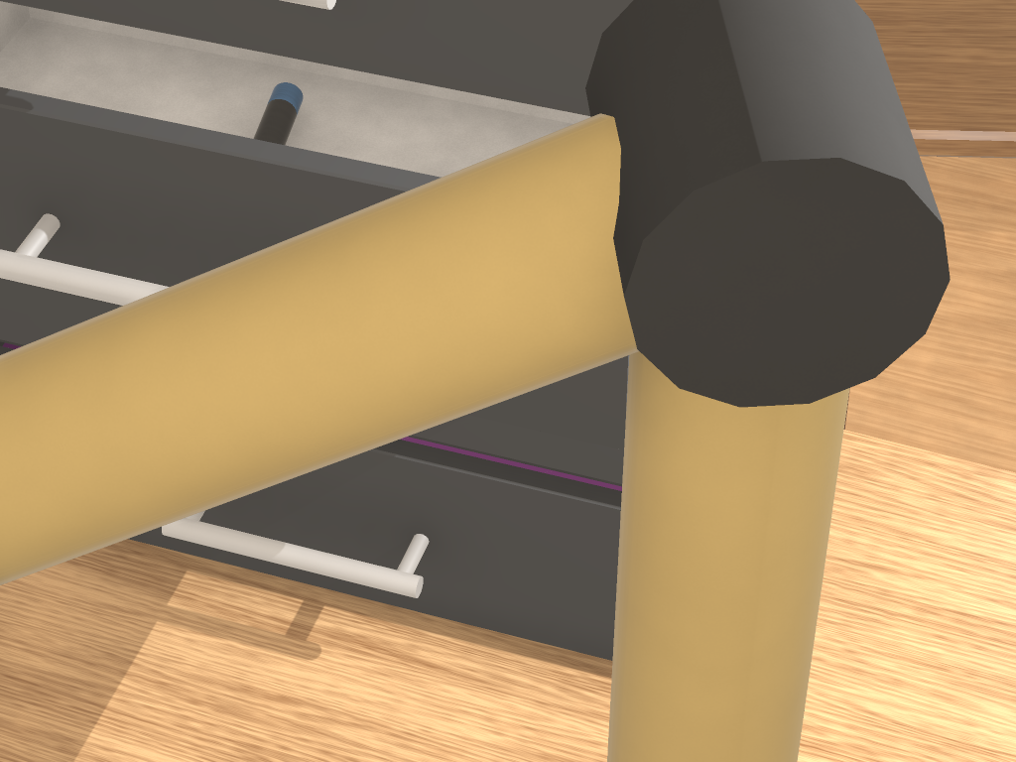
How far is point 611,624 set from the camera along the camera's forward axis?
45.78 inches

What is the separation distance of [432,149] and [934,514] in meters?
0.371

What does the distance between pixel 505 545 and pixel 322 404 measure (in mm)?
478

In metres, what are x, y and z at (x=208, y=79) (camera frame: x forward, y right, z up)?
(1.118, -0.140, 0.141)

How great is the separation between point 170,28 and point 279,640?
1.279 feet

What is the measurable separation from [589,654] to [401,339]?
541 mm

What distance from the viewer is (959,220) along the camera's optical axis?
281.7cm

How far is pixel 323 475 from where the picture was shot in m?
1.160

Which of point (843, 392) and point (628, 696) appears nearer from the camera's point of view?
point (843, 392)

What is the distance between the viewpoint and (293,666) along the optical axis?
3.928 feet

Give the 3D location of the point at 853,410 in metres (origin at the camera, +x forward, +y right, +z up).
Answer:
(2.578, 0.374, -0.032)

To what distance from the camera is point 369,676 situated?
1.192m

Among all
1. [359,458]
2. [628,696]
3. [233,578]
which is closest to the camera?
[628,696]

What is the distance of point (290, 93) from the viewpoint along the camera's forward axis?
1.087 metres

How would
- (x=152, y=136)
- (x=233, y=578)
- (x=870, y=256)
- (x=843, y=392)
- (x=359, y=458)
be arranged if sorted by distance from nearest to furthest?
1. (x=870, y=256)
2. (x=843, y=392)
3. (x=152, y=136)
4. (x=359, y=458)
5. (x=233, y=578)

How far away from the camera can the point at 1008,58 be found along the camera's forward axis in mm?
2266

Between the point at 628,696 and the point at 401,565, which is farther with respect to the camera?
the point at 401,565

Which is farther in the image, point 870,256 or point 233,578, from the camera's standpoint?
point 233,578

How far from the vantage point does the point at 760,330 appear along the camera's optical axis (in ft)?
2.098

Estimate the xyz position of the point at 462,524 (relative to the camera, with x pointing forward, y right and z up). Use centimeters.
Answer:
(115.0, -2.2, -6.9)

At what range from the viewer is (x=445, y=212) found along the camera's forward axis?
666 millimetres

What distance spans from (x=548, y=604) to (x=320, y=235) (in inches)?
20.04

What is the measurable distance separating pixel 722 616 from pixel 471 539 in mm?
425
